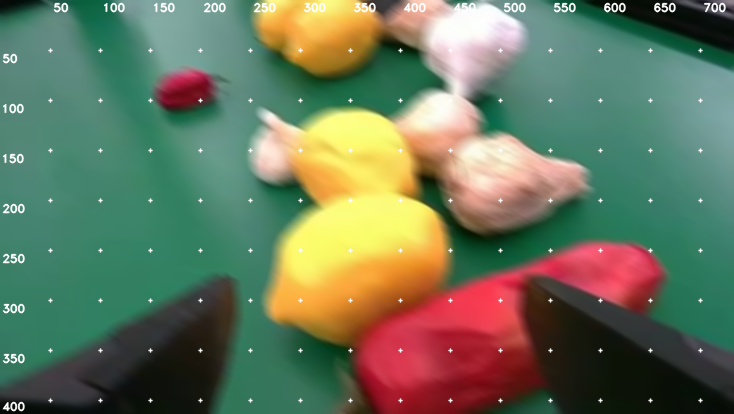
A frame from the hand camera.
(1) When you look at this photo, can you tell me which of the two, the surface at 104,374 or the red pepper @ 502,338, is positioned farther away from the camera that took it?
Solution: The red pepper @ 502,338.
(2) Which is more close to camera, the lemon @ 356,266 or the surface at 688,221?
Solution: The lemon @ 356,266.
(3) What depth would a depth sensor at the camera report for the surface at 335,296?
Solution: 6.3 inches.
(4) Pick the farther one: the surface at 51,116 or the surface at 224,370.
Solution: The surface at 51,116.
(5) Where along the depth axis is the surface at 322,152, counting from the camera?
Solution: 8.5 inches.
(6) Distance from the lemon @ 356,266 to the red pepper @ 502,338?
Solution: 2.0 inches.
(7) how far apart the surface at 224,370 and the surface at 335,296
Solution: 2.6 inches.
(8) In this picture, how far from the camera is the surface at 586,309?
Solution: 3.5 inches.
